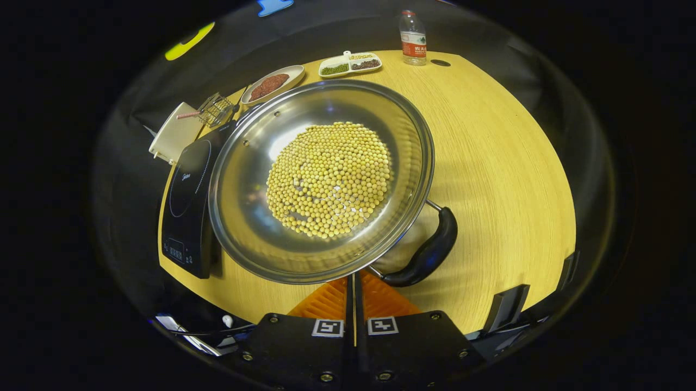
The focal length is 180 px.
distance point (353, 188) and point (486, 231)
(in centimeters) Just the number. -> 17.6
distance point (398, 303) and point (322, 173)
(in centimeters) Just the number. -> 17.2
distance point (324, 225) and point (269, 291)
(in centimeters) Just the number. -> 14.7
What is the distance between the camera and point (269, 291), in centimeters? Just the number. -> 19.8
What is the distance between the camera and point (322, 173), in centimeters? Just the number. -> 20.4
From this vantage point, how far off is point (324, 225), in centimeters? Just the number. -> 18.6
